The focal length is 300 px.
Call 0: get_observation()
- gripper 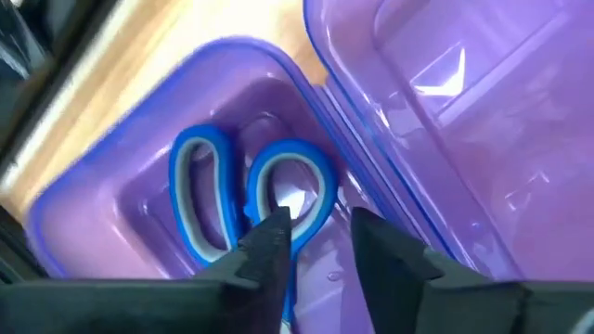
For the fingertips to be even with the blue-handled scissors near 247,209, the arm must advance 20 mm.
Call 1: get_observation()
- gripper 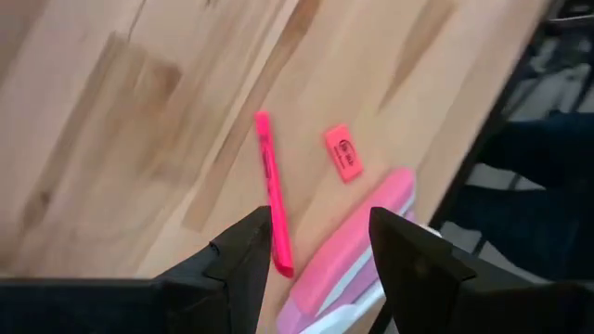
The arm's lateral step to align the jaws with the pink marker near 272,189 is 31 mm to the left.
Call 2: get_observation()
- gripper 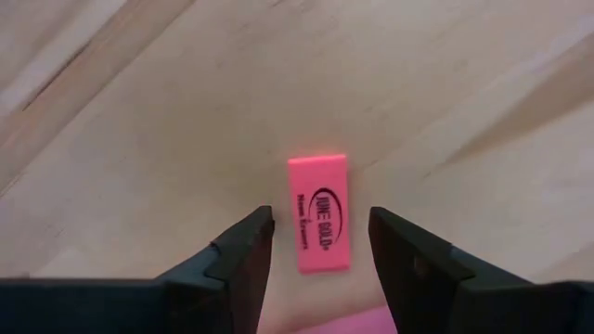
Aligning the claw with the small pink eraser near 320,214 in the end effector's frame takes 2 mm to the left and 3 mm up.
